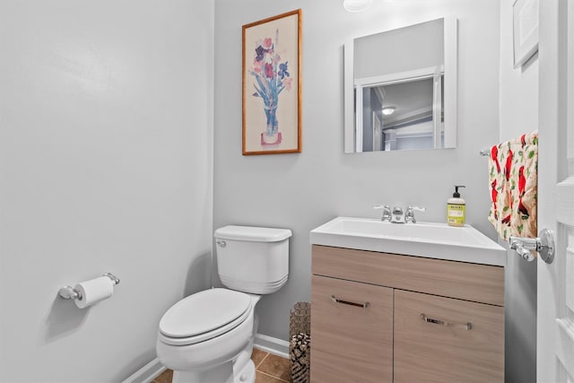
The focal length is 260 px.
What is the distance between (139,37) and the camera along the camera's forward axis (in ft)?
4.53

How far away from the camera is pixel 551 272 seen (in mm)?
514

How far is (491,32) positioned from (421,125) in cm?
49

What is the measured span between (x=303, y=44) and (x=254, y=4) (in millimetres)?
486

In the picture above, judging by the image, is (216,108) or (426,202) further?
(216,108)

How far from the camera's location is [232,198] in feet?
6.01

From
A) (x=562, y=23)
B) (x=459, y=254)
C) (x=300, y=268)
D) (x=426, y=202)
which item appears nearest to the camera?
(x=562, y=23)

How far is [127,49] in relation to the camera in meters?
1.33

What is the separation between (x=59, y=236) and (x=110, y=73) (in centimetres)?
77

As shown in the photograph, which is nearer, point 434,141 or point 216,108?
point 434,141

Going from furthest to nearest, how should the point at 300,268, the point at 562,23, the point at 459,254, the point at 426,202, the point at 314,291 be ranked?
the point at 300,268 → the point at 426,202 → the point at 314,291 → the point at 459,254 → the point at 562,23

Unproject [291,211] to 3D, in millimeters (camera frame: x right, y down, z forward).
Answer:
(25, 123, 1644)

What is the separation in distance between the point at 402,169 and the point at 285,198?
69 cm

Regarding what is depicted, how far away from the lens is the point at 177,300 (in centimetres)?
163

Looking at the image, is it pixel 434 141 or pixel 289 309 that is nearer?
pixel 434 141

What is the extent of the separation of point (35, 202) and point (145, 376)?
3.44ft

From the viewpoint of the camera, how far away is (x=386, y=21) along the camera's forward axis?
1.40m

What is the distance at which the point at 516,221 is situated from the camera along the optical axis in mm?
797

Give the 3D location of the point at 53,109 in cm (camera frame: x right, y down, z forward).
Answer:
(-93, -33, 105)

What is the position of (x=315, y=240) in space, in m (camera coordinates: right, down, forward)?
(0.12, 0.21, 1.13)

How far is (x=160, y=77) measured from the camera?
4.93 ft

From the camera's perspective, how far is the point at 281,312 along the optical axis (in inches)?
66.1

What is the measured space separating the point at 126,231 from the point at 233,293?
631mm
